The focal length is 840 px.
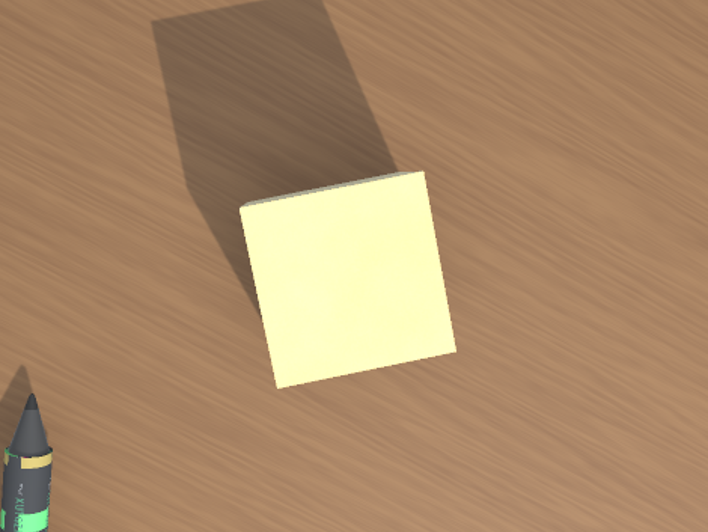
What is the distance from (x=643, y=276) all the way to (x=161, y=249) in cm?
20.1

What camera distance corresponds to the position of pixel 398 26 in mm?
339

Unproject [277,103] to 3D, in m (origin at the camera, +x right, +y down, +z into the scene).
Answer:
(-0.031, -0.065, 0.338)

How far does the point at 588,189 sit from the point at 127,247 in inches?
7.50

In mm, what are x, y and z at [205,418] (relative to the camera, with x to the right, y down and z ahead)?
(-62, 63, 349)

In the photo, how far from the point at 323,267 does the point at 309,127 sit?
0.263 ft

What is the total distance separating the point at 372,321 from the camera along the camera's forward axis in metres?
0.287

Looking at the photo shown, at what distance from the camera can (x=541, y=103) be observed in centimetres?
34.6

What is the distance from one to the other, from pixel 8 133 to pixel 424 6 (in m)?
0.172

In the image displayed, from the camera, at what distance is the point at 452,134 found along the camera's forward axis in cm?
34.5

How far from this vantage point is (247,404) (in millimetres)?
350

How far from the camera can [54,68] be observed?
12.99 inches

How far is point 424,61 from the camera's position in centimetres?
34.1

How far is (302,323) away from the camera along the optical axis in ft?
0.935
